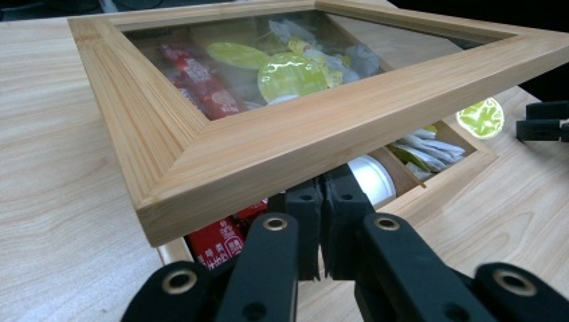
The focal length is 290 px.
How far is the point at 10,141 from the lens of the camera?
9.06 inches

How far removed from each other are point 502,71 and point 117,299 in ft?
0.803

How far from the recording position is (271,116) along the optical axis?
93 millimetres

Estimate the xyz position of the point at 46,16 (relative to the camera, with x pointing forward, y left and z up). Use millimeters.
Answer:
(1441, 1187, 720)

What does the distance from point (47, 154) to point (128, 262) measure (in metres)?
0.117

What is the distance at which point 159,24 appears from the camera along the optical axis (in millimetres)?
238

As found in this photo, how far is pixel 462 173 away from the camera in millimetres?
194

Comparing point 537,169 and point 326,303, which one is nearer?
point 326,303

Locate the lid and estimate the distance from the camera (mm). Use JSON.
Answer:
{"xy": [269, 144], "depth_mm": 81}

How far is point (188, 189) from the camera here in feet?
0.221

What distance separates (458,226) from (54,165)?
1.117 ft

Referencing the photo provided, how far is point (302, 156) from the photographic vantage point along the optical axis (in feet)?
0.270

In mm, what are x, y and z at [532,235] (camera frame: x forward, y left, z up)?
(268, -229, -69)

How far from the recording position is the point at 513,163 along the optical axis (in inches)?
12.91

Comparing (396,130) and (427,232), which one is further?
(427,232)

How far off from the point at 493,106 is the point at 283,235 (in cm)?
34.8

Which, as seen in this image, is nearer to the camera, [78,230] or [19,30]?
[78,230]

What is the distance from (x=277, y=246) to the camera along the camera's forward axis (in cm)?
6.3
